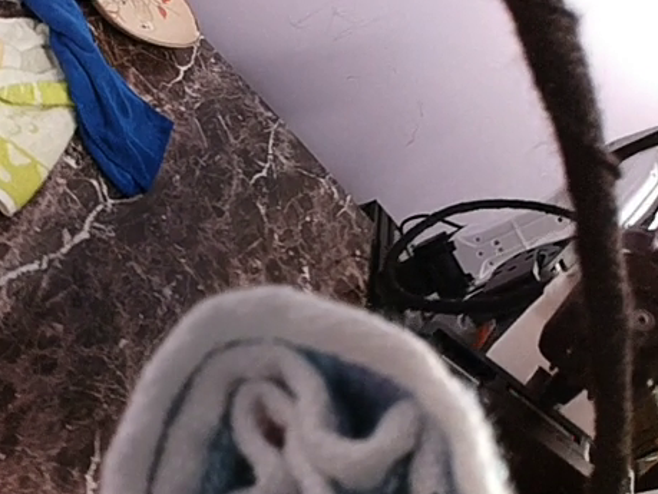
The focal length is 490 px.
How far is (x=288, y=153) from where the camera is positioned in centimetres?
69.3

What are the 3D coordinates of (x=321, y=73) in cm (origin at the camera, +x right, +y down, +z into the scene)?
(-1.0, -28.2, 76.9)

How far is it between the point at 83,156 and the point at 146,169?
65 millimetres

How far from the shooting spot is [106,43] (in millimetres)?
477

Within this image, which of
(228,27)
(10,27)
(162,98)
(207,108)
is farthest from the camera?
(228,27)

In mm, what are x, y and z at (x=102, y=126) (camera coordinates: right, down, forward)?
(-193, -105, 383)

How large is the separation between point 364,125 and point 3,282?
0.645m

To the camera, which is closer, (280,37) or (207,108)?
(207,108)

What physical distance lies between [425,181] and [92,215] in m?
0.619

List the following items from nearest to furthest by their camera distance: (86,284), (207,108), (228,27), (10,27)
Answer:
(86,284) < (10,27) < (207,108) < (228,27)

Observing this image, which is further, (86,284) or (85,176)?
(85,176)

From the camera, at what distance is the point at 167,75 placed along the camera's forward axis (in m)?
0.544

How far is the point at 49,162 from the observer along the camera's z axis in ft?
1.098

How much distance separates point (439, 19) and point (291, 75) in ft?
0.832

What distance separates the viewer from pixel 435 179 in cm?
85.3

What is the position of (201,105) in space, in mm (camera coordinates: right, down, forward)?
(-155, -175, 573)

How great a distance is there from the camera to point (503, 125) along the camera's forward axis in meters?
0.782

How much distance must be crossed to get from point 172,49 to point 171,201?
0.852 feet

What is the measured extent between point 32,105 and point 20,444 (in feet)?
0.868

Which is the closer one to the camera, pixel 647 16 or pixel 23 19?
pixel 23 19

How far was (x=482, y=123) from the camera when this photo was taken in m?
0.785

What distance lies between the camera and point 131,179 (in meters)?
0.405

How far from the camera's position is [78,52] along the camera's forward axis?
376 millimetres
